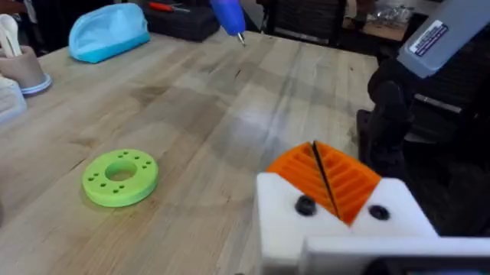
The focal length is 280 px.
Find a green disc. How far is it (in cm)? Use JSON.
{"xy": [121, 173], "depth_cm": 36.7}
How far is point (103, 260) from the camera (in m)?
0.279
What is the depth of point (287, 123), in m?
0.517
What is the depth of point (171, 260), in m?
0.287
